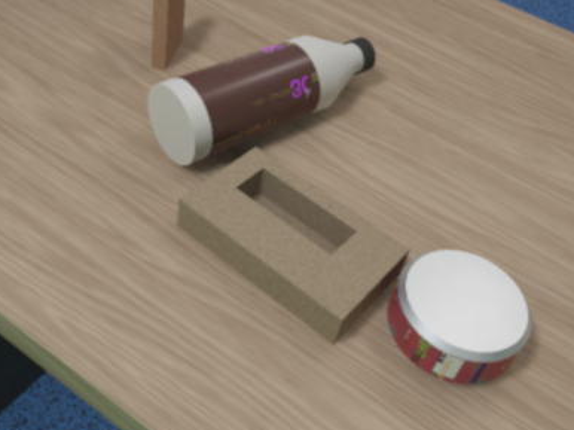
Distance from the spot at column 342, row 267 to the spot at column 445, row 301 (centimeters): 7
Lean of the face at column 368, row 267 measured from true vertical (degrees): 90
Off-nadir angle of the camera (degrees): 44
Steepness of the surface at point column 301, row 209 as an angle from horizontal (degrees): 90
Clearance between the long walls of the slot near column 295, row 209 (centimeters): 3
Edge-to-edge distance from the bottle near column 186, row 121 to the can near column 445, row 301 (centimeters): 16
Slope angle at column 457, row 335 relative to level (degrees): 0
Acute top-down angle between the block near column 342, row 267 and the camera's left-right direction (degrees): 39
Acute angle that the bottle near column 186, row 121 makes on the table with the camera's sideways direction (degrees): 40
